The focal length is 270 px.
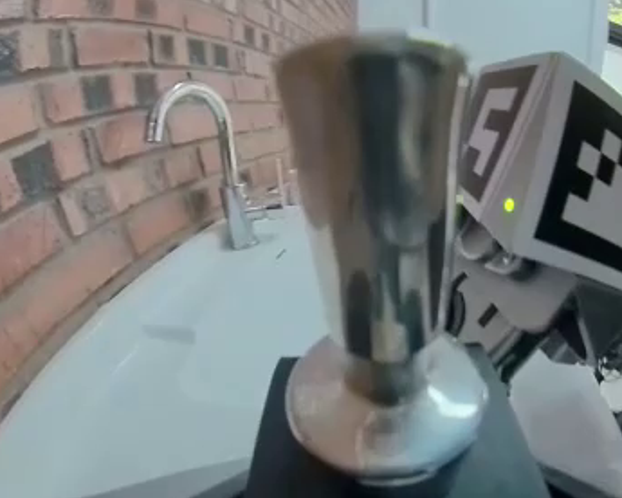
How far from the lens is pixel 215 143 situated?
1.807ft

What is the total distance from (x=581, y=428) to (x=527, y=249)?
173mm

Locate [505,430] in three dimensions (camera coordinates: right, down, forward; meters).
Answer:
(0.054, 0.051, 0.053)

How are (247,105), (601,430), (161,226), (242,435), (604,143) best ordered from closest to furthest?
(604,143)
(601,430)
(242,435)
(161,226)
(247,105)

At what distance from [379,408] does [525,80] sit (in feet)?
0.357

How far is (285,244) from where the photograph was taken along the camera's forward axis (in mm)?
540

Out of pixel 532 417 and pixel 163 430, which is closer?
pixel 532 417

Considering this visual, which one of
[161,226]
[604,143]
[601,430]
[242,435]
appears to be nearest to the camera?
[604,143]

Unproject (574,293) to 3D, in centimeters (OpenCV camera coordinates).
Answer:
(8.6, 1.0, 6.2)

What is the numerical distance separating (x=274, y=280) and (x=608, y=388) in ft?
5.034

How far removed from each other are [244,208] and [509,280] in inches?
18.17

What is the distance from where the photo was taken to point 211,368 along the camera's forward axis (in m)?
0.274

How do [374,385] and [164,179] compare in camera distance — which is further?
[164,179]

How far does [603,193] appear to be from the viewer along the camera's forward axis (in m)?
0.056

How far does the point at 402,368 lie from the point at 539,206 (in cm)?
6.1

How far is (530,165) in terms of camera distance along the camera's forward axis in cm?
6.1

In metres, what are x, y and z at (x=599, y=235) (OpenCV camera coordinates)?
(0.089, -0.011, 0.057)

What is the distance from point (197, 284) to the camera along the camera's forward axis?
1.366ft

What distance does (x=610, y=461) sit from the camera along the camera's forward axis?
0.067m

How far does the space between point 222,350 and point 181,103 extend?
0.405 meters

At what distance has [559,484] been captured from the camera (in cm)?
3.5

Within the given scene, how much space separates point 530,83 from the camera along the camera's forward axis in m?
0.064

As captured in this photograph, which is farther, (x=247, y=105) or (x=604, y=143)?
(x=247, y=105)
